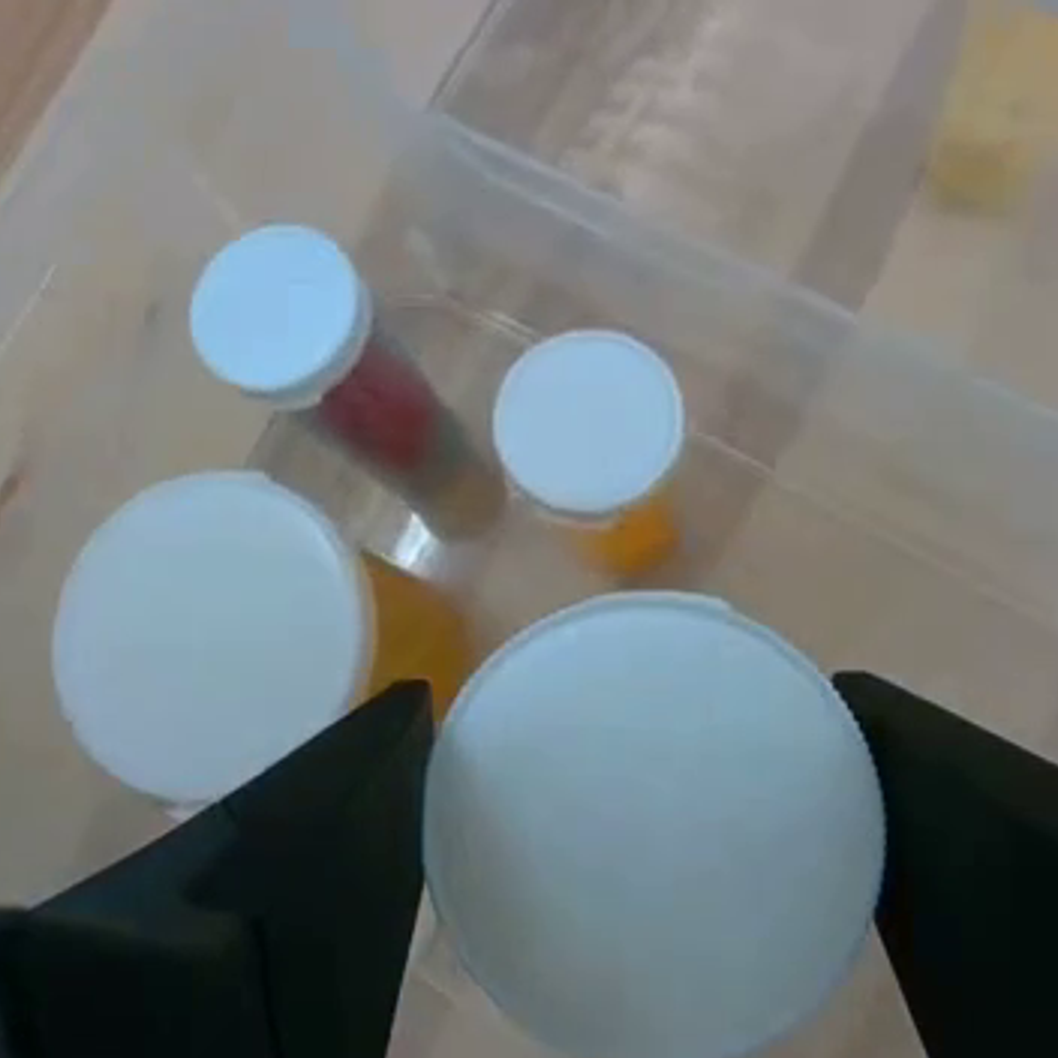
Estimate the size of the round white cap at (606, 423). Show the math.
Real span ≈ 2.6 cm
Edges: (494, 423), (683, 423)
Apparent span = 683 - 494 = 189 px
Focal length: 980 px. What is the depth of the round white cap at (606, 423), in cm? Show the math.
Depth = focal length * real span / apparent span = 980 * 2.6 / 189 = 13.5 cm
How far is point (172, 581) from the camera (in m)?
0.134
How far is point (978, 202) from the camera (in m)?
0.198
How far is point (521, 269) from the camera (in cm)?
21.1
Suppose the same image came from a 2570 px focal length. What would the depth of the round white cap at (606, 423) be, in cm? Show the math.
Depth = focal length * real span / apparent span = 2570 * 2.6 / 189 = 35.4 cm
